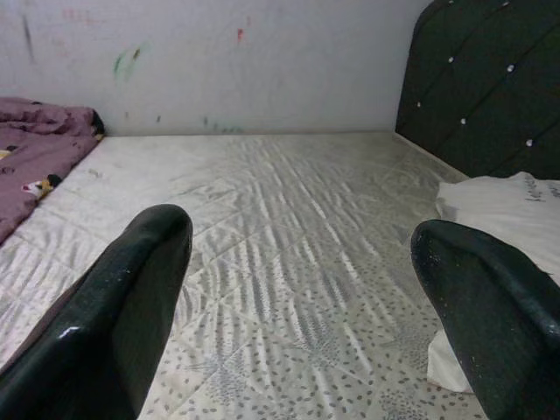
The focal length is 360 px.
Q1. How far are the surface at [387, 332] and the surface at [266, 356] from each other (centimeters)?
A1. The distance from the surface at [387, 332] to the surface at [266, 356] is 20.3 cm.

Q2. Tell which is farther away: the surface at [207, 261] or the surface at [266, 356].
A2. Between the surface at [207, 261] and the surface at [266, 356], the object deeper in the scene is the surface at [207, 261].

Q3. Please report the distance between the lens and the surface at [387, 332]. I need it in centimeters.
A3. The surface at [387, 332] appears at a camera distance of 59.0 cm.

